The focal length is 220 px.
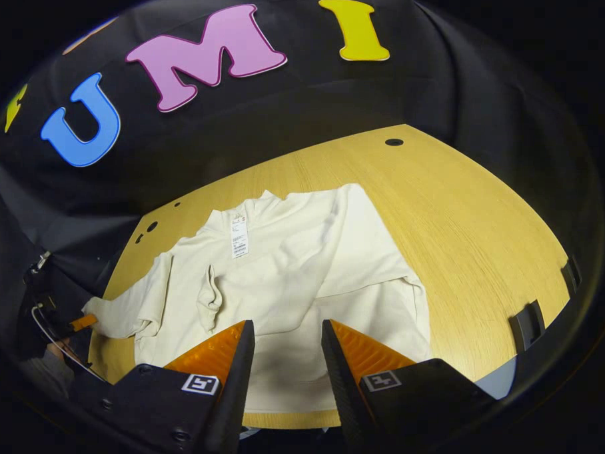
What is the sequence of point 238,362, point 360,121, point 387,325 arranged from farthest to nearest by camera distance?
1. point 360,121
2. point 387,325
3. point 238,362

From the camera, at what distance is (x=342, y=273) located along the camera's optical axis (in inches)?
11.95

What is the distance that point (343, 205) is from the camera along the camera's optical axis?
38.4 centimetres

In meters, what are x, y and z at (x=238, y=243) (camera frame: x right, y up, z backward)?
(-0.130, -0.037, -0.422)

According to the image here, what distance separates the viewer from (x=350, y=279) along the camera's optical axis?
0.291 m

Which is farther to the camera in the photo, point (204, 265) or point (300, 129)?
point (300, 129)

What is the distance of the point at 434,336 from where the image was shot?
19.3 centimetres

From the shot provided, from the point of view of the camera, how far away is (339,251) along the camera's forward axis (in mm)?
334

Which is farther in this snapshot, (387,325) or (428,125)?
(428,125)

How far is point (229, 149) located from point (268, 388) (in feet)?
2.202

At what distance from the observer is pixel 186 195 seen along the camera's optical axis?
703 millimetres

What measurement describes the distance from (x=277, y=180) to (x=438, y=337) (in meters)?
0.547

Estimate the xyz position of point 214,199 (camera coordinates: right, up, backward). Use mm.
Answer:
(-269, 97, -610)

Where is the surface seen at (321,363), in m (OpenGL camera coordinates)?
(0.028, -0.186, -0.209)

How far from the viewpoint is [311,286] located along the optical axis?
28.5 centimetres

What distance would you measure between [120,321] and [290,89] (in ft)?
2.698

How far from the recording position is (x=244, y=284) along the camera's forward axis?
0.333 metres

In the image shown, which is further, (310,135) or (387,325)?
(310,135)

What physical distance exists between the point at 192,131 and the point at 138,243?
1.540 ft

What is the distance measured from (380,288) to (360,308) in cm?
4.1

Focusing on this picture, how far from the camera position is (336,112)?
1.875ft

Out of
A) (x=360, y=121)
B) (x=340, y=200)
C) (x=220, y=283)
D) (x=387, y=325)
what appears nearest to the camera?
(x=387, y=325)

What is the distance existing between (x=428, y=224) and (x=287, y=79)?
20.43 inches
